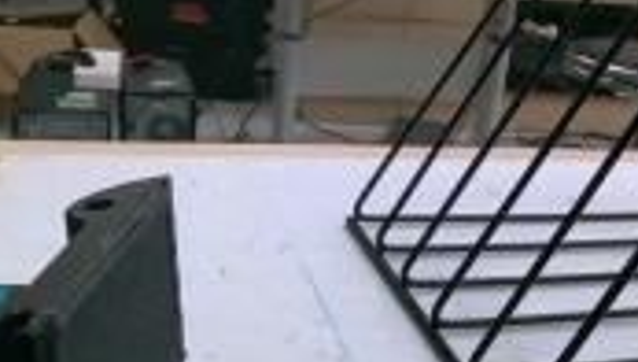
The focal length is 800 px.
In the comparison between the surface at (60,201) and the surface at (60,334), the closer to the camera is the surface at (60,334).
The estimated depth of the surface at (212,5) from the camera is 278 centimeters.
A straight line from the surface at (344,68) to the surface at (212,5) would be 90 centimeters long.
The surface at (31,260) is at a depth of 32 centimeters.
Comparing how far the surface at (1,64) and the surface at (344,68) are from the camera, the nearer is the surface at (344,68).
